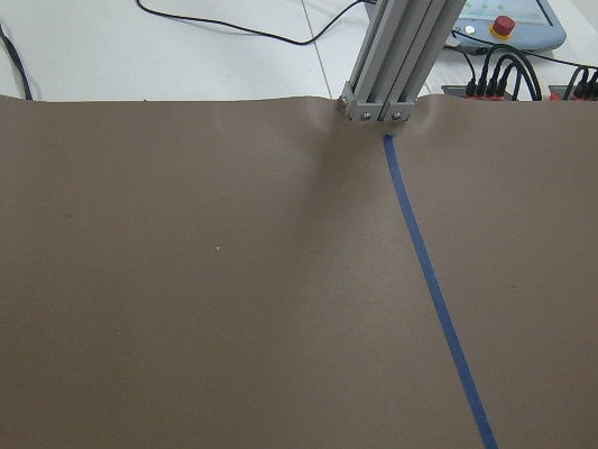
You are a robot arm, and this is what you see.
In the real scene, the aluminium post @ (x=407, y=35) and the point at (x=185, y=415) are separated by 33.3 centimeters, point to point.
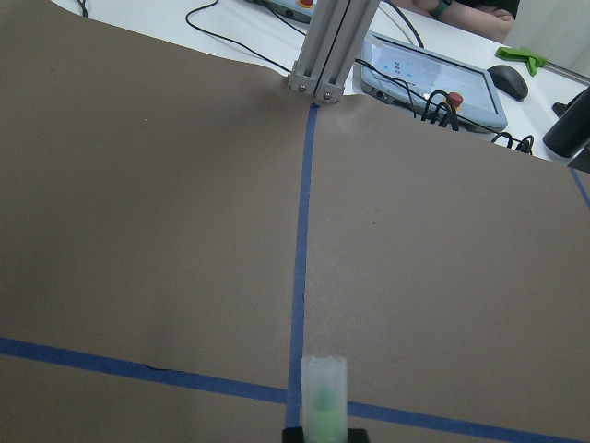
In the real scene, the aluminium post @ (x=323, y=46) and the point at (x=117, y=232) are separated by 31.0 centimeters, point to point.
